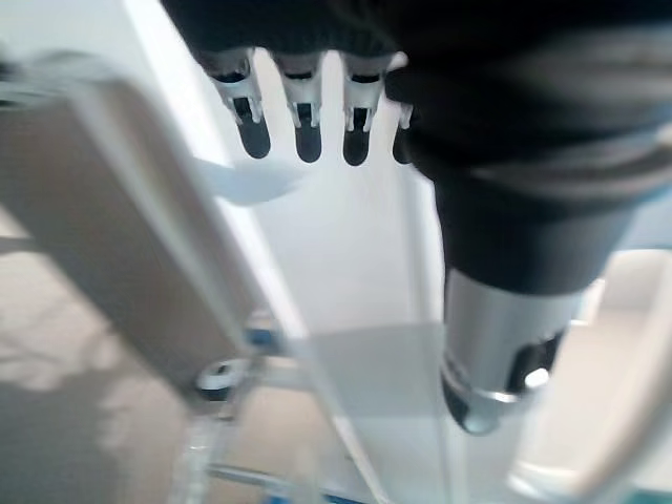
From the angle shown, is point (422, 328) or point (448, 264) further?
point (422, 328)

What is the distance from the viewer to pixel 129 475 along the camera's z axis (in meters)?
0.621

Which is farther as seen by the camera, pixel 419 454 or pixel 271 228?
pixel 419 454

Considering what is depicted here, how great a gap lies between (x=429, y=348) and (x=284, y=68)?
0.208 m

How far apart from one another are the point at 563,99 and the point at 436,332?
8.38 inches

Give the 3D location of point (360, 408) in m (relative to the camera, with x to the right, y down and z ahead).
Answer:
(0.019, 0.147, 0.344)

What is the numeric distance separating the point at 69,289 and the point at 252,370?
0.367 meters

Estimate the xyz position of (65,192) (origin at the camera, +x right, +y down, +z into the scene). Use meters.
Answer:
(-0.425, -0.116, 0.505)

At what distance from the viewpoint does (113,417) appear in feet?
1.937

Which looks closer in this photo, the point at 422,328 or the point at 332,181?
the point at 332,181

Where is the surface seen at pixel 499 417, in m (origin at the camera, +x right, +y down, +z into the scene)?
(0.046, 0.043, 0.095)

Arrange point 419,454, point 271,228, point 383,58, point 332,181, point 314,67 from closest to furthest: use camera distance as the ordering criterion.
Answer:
point 383,58
point 314,67
point 332,181
point 271,228
point 419,454

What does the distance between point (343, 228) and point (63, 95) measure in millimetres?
460

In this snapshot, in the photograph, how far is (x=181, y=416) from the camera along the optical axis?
0.710 m

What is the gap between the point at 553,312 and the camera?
0.223 ft

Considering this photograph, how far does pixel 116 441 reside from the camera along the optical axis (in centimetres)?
59.7

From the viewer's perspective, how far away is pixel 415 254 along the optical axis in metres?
0.208

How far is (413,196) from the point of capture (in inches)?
7.32

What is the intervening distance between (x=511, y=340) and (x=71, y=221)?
25.42 inches

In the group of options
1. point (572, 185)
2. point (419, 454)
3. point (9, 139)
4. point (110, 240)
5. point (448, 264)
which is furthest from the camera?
point (110, 240)

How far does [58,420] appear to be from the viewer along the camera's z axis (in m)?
0.519

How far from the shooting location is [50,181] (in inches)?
19.23

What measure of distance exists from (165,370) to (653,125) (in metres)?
0.777
